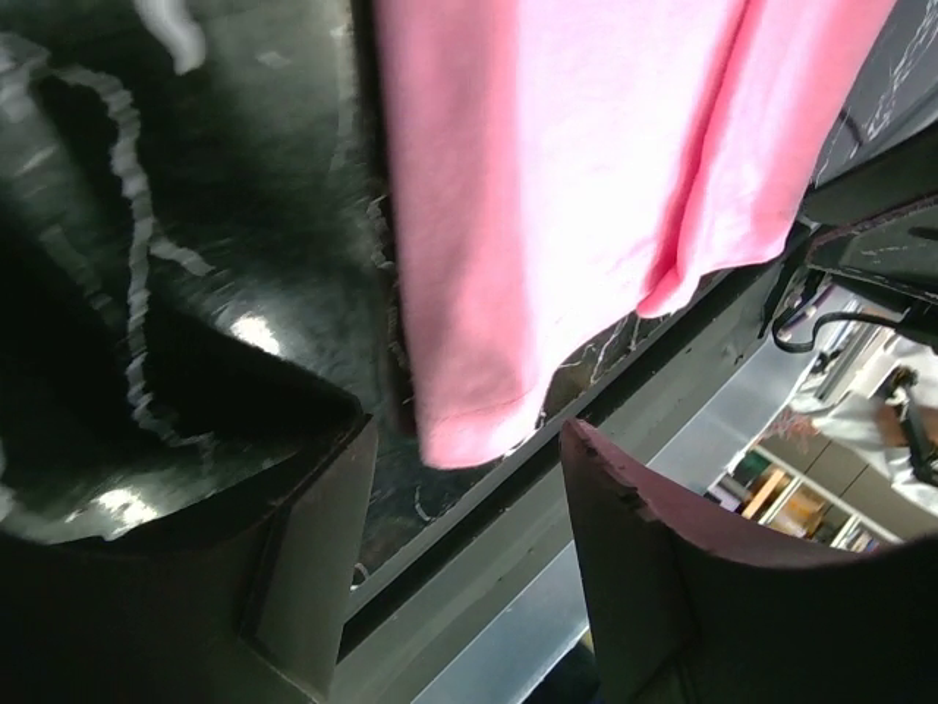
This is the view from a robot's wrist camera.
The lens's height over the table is 0.087 metres.
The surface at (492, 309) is 0.016 metres above the table.
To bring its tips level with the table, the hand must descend 0.019 metres.
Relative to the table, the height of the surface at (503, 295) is 0.017 metres.
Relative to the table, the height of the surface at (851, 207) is 0.034 metres.
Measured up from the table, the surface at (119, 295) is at 0.000 metres.
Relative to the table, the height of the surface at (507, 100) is 0.016 metres.
